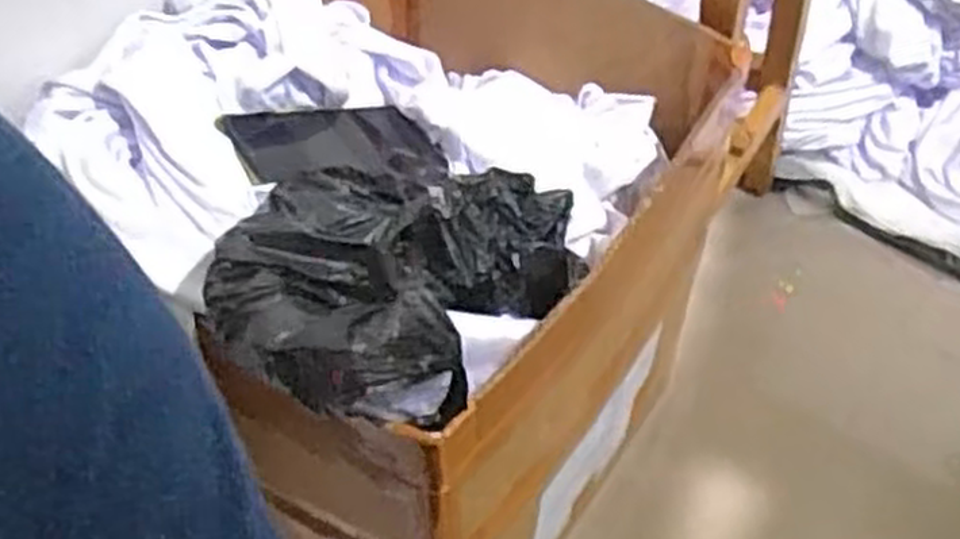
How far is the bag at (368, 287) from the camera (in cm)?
63.4
